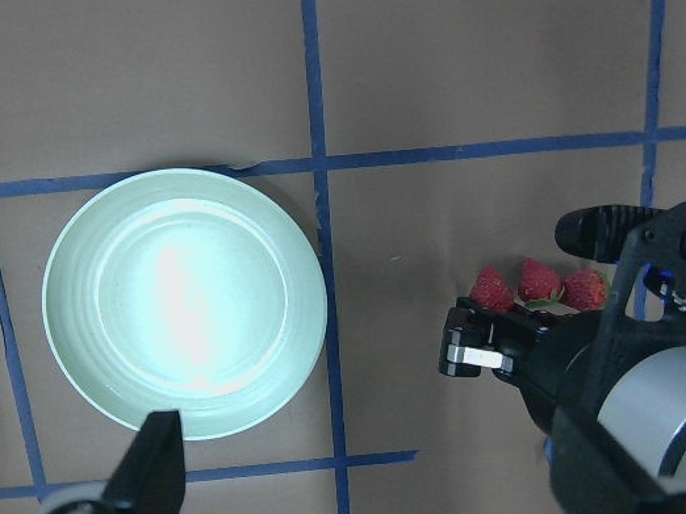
Input: With a close-up lens at one fixed working distance, which of the berry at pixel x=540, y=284 or the plate at pixel x=184, y=292 would take more scanning to image completely?
A. the plate
B. the berry
Output: A
Input: If a robot planned a grasp for the berry assuming it was the size of the plate at pixel x=184, y=292, would it overestimate or underestimate the object's width?
A. underestimate
B. overestimate
Output: B
Input: In the picture, is moving to the plate at pixel x=184, y=292 from the centre a move away from or towards the left edge?
A. towards
B. away from
Output: A
